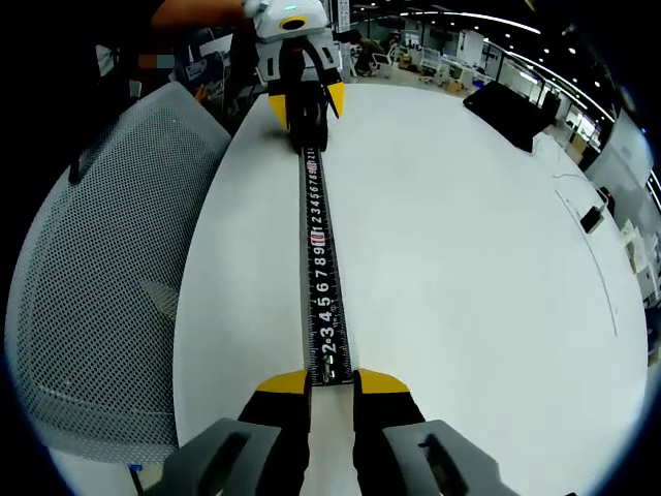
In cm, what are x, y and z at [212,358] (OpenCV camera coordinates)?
(-8.7, 7.0, 13.0)

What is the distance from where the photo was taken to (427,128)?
0.897ft

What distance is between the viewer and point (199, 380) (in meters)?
0.121

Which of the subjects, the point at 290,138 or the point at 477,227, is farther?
the point at 290,138

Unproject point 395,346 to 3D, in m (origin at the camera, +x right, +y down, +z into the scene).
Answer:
(0.041, 0.057, 0.133)

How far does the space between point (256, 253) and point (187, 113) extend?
0.917 ft

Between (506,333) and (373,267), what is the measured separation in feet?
0.419

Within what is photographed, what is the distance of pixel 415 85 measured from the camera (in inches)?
100.30

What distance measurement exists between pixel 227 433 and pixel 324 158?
257 millimetres

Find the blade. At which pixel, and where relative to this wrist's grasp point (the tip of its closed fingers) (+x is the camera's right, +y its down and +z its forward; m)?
[315,249], offset (-0.017, -0.070, 0.037)

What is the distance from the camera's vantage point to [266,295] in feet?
0.505

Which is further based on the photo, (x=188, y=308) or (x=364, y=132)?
(x=364, y=132)

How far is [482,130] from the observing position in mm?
292

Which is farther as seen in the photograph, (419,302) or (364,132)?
(364,132)

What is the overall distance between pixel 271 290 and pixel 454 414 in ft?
0.532

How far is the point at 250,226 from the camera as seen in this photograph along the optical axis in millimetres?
187

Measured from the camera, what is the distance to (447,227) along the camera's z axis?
0.585ft

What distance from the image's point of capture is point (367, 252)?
169 mm
